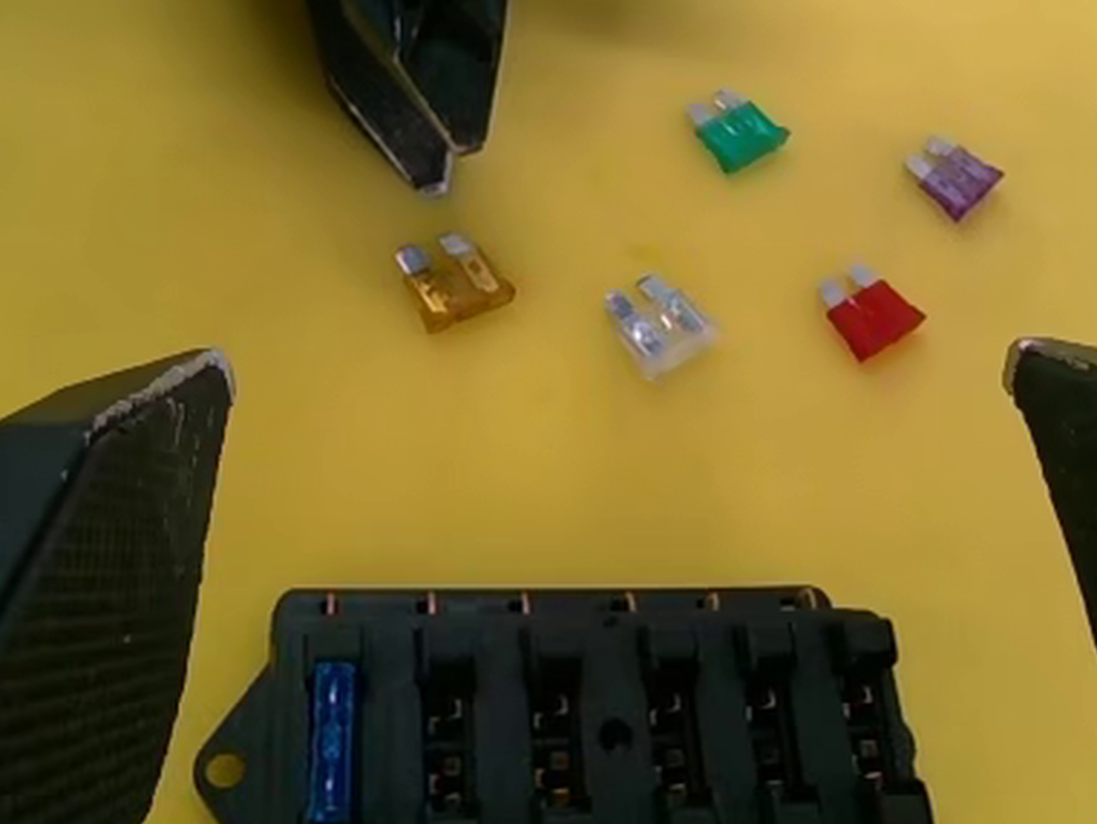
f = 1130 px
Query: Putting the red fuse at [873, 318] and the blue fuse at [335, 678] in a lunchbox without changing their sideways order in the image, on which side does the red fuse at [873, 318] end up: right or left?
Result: Right.
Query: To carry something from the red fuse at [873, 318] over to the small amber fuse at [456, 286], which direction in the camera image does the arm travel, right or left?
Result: Left.
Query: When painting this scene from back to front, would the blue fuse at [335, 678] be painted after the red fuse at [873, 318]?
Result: Yes.
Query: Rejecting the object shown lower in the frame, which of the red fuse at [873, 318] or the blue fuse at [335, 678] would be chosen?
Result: The red fuse.
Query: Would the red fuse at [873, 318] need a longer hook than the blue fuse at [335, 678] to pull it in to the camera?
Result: Yes.
